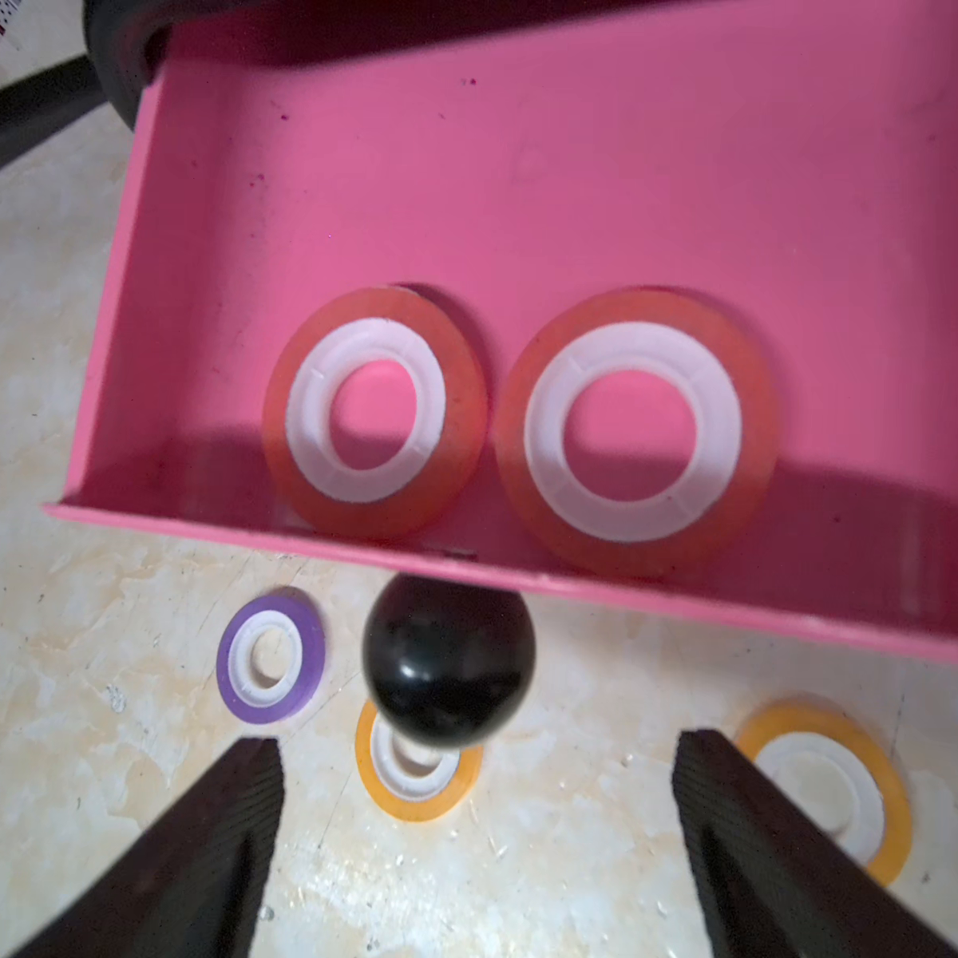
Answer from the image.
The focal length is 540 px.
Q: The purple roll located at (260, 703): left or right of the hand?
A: Left.
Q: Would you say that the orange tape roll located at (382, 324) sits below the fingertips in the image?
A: No.
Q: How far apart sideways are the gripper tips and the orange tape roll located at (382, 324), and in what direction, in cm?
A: Left by 2.1 centimetres.
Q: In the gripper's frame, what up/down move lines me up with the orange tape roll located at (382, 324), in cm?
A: Up by 6.1 centimetres.
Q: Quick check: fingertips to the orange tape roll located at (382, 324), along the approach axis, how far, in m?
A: 0.062 metres.
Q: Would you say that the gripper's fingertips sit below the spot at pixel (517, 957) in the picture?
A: No.
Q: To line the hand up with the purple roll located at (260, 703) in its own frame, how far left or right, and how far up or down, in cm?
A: Left by 10.0 centimetres / down by 11.6 centimetres.
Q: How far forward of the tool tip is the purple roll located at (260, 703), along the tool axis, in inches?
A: 4.6 inches.
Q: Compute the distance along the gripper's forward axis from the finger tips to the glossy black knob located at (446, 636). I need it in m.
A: 0.006 metres.
